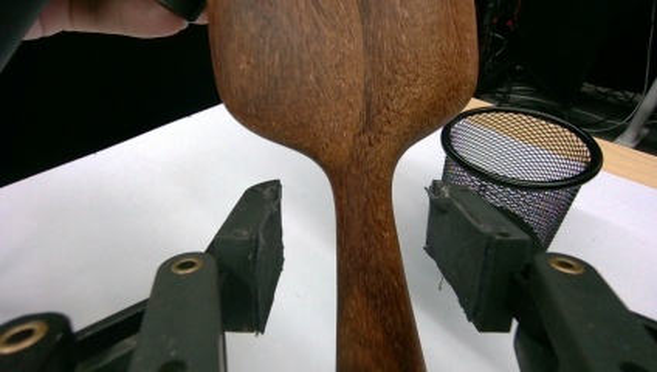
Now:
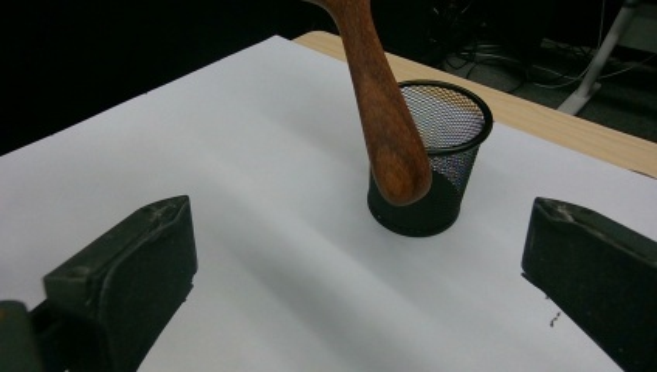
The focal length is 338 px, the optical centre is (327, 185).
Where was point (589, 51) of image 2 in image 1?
[633, 97]
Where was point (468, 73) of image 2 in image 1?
hidden
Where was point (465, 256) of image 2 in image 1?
hidden
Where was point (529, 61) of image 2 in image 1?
[568, 104]
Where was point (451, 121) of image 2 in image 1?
[538, 153]
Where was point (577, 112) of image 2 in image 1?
hidden
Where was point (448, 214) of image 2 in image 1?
hidden
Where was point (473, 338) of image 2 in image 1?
out of view
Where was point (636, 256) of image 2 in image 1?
on the gripper
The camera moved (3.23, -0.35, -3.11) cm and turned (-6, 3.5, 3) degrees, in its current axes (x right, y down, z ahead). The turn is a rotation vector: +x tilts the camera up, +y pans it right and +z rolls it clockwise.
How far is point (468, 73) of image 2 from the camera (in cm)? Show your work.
Match in image 1: hidden, so can't triangulate
Depth by eye ~ 162.5 cm
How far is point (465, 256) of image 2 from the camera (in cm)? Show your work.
Match in image 1: hidden, so can't triangulate
Depth by eye ~ 26.6 cm
